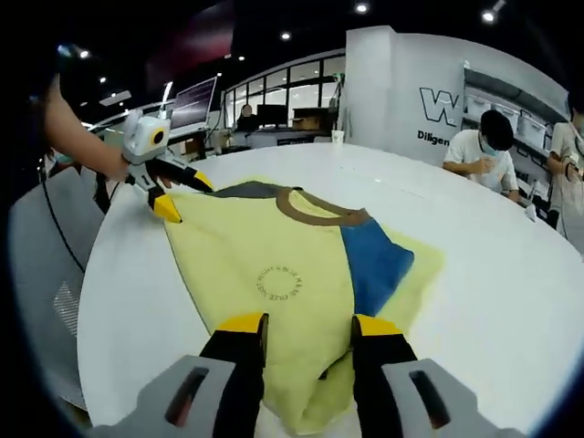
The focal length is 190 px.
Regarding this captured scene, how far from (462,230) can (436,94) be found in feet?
8.149

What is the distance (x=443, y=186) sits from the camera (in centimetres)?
45.7

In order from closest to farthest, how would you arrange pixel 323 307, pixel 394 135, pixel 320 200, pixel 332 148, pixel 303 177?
pixel 323 307 → pixel 320 200 → pixel 303 177 → pixel 332 148 → pixel 394 135

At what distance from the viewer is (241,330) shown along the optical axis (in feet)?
0.283

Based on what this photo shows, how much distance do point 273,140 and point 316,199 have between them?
85.63 inches

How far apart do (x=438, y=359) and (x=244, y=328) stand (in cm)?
13.2

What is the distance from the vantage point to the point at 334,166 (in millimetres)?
521

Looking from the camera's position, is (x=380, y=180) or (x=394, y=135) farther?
(x=394, y=135)

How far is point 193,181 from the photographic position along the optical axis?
292mm

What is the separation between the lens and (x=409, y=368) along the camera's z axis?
0.049m

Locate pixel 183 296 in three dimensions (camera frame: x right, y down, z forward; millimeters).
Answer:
(-100, 58, 134)

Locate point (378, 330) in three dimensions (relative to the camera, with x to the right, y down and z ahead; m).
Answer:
(0.039, 0.053, 0.083)

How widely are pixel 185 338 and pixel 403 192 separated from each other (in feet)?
1.415

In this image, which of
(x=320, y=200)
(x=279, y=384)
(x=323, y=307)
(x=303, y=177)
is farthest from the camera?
(x=303, y=177)

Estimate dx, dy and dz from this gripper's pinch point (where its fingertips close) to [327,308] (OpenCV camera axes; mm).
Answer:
(7, 3, 1)

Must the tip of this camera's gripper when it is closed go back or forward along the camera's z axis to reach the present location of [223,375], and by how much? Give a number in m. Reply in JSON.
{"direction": "back", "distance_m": 0.078}

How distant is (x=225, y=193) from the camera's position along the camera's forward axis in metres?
0.311

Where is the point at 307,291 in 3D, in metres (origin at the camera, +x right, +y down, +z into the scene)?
(0.004, 0.050, 0.143)

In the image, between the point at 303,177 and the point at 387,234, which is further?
the point at 303,177

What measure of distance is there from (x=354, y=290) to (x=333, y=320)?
0.112 ft

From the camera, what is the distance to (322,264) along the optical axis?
0.172 meters

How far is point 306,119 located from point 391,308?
267.4 centimetres

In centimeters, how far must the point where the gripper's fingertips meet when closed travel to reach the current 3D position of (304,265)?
4.9

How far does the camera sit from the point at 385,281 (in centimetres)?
14.9

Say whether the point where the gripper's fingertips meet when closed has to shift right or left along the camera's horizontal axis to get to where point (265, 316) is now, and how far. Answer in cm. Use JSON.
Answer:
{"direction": "left", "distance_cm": 3.4}

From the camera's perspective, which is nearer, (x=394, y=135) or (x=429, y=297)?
(x=429, y=297)

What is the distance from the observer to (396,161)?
703 millimetres
